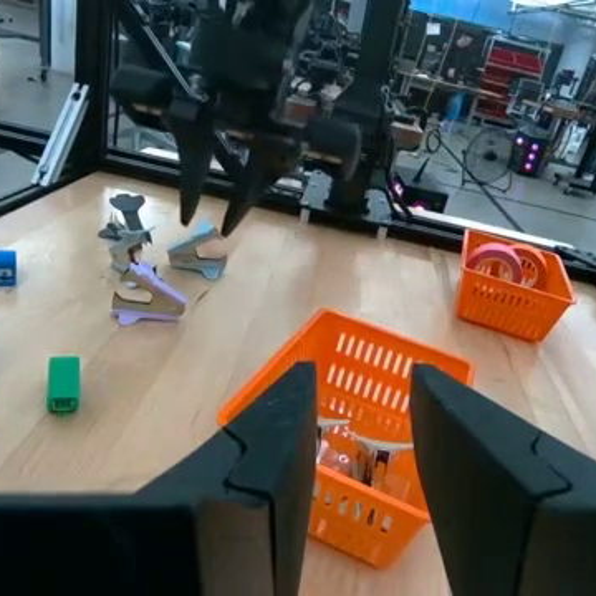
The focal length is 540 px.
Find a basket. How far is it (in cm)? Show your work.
Pixel: (504, 305)
Edge pixels: (463, 273), (569, 305)
Size in pixels = sqrt((569 - 463)^2 + (305 - 273)^2) = 111 px
Actual size: about 10.3 cm
Depth = focal length * actual size / size in pixels = 540 * 10.3 / 111 = 50.1 cm
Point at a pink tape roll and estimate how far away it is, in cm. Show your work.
Pixel: (492, 259)
Edge pixels: (470, 252), (520, 267)
Size in pixels = sqrt((520 - 470)^2 + (267 - 252)^2) = 52 px
Actual size: about 5.8 cm
Depth = focal length * actual size / size in pixels = 540 * 5.8 / 52 = 60.2 cm
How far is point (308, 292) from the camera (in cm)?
53.0
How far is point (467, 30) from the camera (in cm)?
339.8
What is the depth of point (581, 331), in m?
0.59
